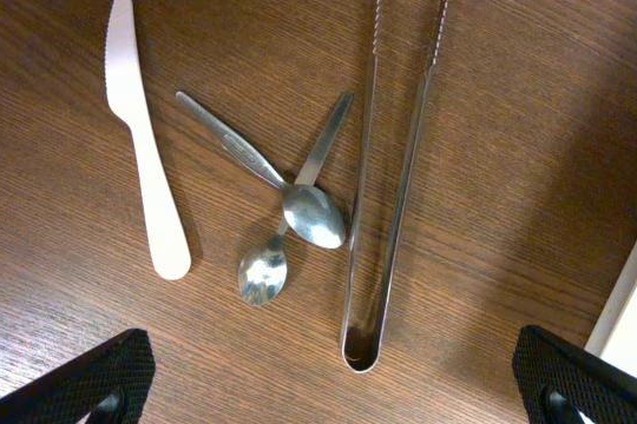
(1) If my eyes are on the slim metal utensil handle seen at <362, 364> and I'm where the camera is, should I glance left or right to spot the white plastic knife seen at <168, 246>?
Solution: Left.
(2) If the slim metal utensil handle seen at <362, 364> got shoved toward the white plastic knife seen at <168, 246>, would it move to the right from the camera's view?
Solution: No.
